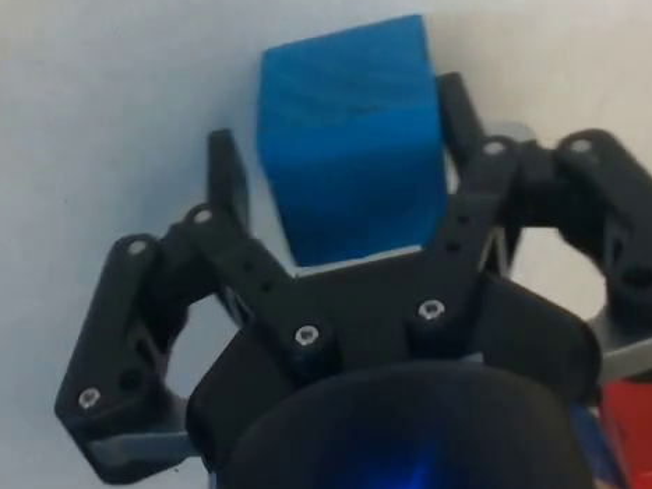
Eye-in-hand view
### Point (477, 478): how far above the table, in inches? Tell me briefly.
Its height is 7.0 in.

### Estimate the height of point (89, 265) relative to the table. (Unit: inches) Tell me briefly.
Its height is 0.0 in.

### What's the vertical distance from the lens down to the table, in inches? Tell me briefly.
It's 9.5 in up.

